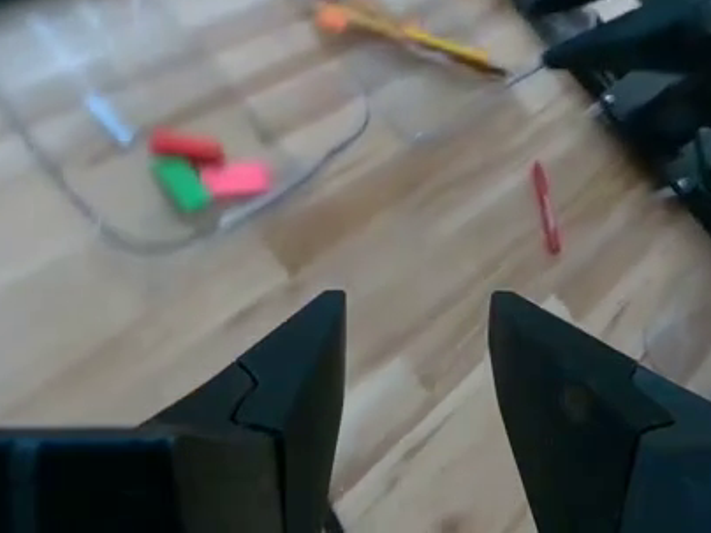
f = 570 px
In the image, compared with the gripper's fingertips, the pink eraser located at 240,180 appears higher.
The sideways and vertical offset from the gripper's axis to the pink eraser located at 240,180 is 11 cm to the left and 5 cm down.
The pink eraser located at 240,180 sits 31 cm from the gripper's fingertips.
